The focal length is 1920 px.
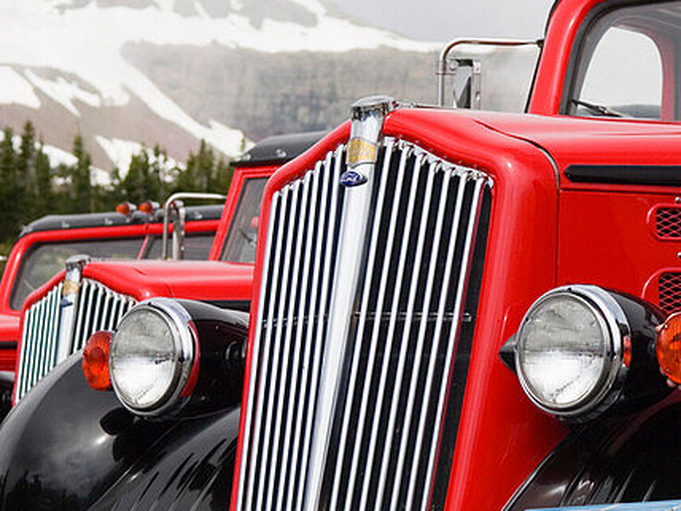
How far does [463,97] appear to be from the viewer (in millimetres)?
5168

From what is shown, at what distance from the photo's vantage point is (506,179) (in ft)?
11.1

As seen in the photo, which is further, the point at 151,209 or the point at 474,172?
the point at 151,209

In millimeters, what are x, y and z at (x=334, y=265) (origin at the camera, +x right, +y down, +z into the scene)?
(-10, 18, 3635)

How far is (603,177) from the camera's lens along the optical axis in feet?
11.5

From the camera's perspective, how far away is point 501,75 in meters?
5.65

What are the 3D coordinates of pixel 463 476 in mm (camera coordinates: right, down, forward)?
(212, 381, 3297)

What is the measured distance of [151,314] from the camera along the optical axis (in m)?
4.14

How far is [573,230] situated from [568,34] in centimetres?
214

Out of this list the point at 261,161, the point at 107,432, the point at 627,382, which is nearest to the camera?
the point at 627,382

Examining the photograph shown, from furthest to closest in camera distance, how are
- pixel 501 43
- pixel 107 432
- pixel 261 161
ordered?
pixel 261 161 > pixel 501 43 > pixel 107 432

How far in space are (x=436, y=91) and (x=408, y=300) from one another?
183 centimetres

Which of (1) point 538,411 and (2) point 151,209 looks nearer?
(1) point 538,411

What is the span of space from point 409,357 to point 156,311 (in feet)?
2.78

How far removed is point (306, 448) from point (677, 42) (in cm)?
211

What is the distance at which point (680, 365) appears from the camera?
3.13 meters

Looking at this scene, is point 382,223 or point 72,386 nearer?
point 382,223

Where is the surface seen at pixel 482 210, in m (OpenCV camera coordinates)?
(0.25, -0.08, 3.42)

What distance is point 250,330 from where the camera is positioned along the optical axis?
384 centimetres

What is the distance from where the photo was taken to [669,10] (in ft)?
17.2

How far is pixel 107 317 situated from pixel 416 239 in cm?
393

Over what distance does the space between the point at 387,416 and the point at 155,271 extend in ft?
13.4

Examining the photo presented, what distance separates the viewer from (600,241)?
3498 mm
